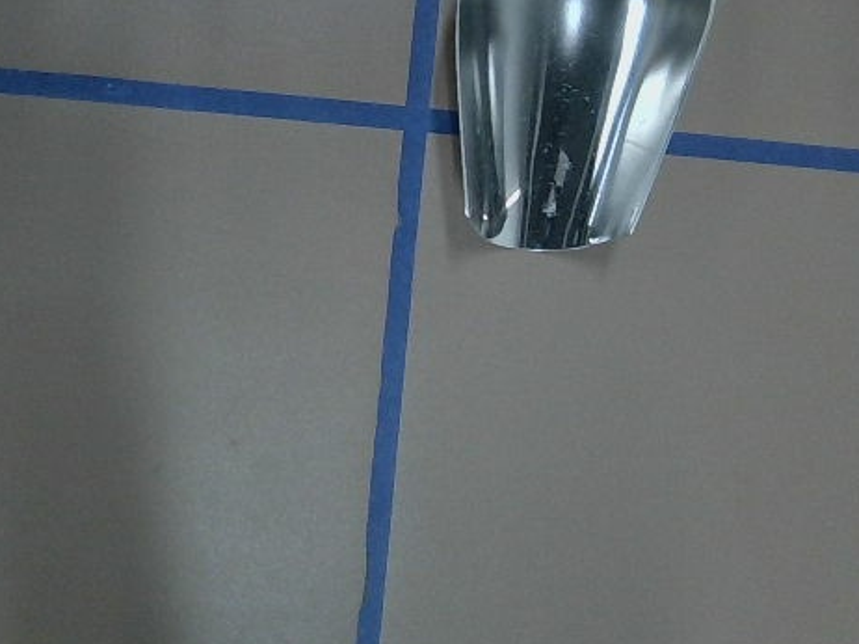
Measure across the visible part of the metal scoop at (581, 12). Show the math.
Physical size ≈ 9.5 cm
Edge pixels: (456, 12), (713, 12)
Size in the image = 713 − 456 = 257 px
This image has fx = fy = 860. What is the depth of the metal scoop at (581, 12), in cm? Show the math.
Depth = focal length × physical size ÷ size in the image = 860 × 9.5 ÷ 257 = 31.8 cm
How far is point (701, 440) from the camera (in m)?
0.37
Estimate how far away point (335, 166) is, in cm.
35.0
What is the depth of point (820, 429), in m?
0.38
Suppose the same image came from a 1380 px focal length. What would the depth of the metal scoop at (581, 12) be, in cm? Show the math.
Depth = focal length × physical size ÷ size in the image = 1380 × 9.5 ÷ 257 = 51.0 cm
